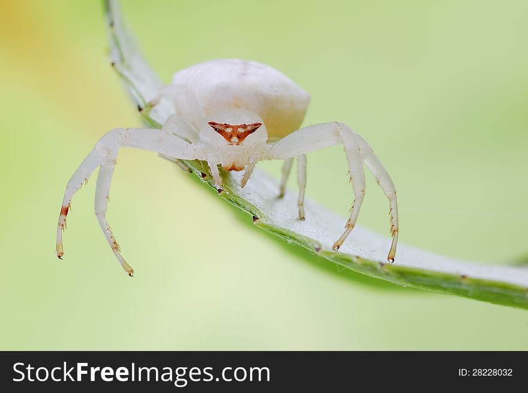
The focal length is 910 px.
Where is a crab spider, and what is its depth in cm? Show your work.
Location: (234, 138)
Endpoints: (97, 143), (366, 141)
Size in the image = sqrt((366 - 97)^2 + (143 - 141)^2) = 269 px
Actual size ≈ 1.5 cm
Depth = focal length * actual size / size in the image = 910 * 1.5 / 269 = 5.1 cm
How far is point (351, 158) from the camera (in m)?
0.049
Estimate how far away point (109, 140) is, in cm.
4.9
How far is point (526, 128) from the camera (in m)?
0.067
